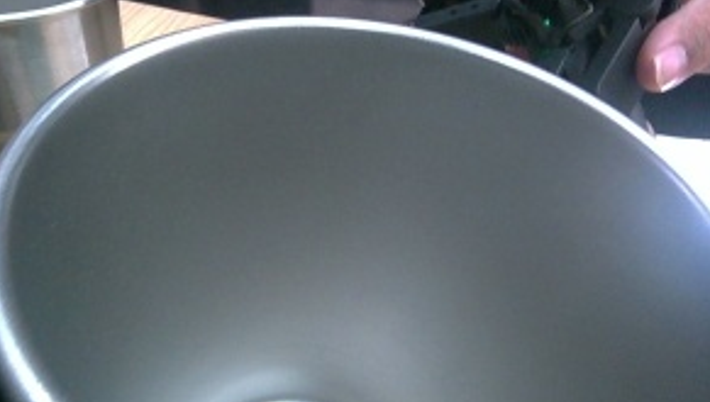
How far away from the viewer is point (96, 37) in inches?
6.36

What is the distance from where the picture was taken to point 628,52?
0.647 ft

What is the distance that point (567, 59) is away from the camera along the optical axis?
0.197 meters

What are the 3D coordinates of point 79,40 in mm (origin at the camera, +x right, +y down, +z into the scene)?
(-86, -50, 156)

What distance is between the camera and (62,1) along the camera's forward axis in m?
0.192

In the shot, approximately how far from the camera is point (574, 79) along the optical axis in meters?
0.197

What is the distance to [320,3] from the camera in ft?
3.537

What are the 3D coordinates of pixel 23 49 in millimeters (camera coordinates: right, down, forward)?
(-98, -45, 145)

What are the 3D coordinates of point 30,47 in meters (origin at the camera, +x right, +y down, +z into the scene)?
(-0.096, -0.046, 0.145)

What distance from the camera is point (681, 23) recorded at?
19.8cm

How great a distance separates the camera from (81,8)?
15.1 cm

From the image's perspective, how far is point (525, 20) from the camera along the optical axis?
0.715 feet
